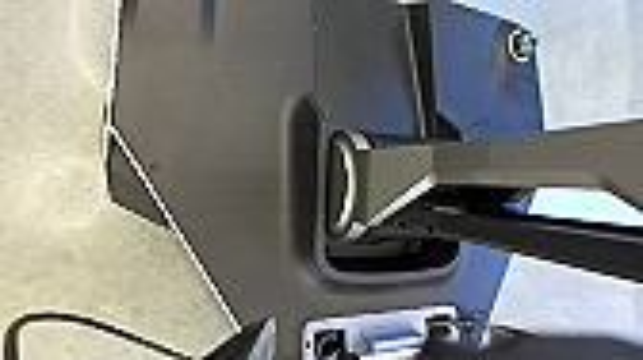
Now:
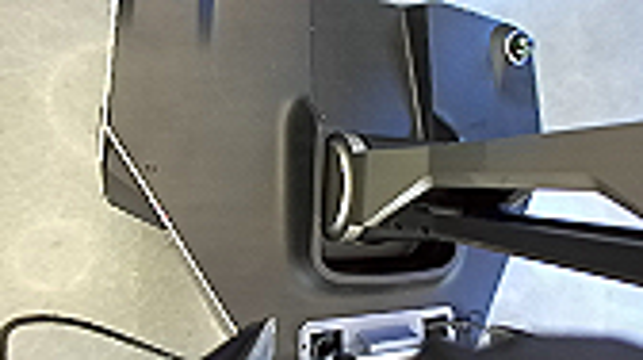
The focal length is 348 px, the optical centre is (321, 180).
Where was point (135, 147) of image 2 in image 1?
[139, 144]
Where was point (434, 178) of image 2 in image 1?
[438, 175]
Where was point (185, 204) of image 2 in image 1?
[189, 201]
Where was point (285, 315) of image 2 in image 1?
[287, 315]
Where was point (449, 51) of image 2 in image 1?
[453, 50]
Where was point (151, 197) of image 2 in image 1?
[154, 195]
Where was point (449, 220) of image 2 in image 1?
[454, 219]
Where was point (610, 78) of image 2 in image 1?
[614, 77]
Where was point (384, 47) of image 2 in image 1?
[388, 46]
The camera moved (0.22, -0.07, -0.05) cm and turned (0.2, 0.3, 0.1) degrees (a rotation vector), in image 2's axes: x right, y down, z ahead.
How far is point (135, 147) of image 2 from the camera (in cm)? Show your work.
Match in image 1: (139, 144)
Lens distortion: small
Without the rotation = (139, 144) rotated by (-0.2, -0.3, -0.1) degrees = (137, 145)
Disparity in x = 137 - 135 = 2 px, too small to triangulate
Estimated depth ~ 37.0 cm
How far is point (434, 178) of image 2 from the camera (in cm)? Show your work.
Match in image 1: (438, 175)
Lens distortion: small
Without the rotation = (438, 175) rotated by (-0.2, -0.3, -0.1) degrees = (436, 176)
Disparity in x = 436 - 434 = 2 px, too small to triangulate
Estimated depth ~ 26.6 cm
